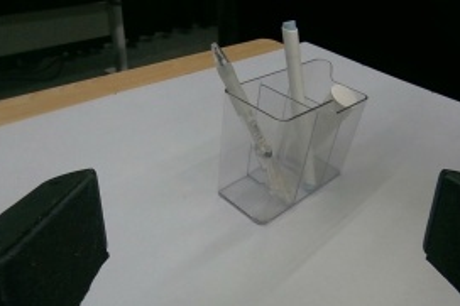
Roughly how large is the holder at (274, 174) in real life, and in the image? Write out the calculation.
Actual span ≈ 14.6 cm
Edges: (220, 173), (351, 89)
Span in the image = √((351 − 220)² + (173 − 89)²) = 156 px
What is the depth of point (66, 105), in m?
0.470
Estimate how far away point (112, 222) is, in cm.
30.4
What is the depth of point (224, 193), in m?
0.335
